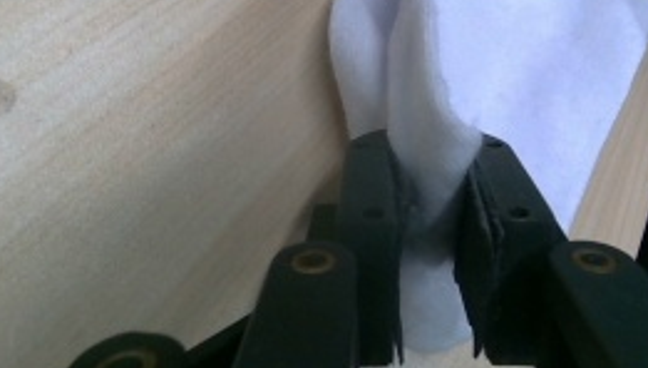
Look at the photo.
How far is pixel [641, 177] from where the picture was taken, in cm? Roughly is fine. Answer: approx. 18 cm
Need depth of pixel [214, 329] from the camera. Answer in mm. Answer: approx. 100 mm
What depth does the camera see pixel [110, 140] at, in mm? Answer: approx. 97 mm
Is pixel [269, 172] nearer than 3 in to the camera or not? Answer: no
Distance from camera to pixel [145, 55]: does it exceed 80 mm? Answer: yes
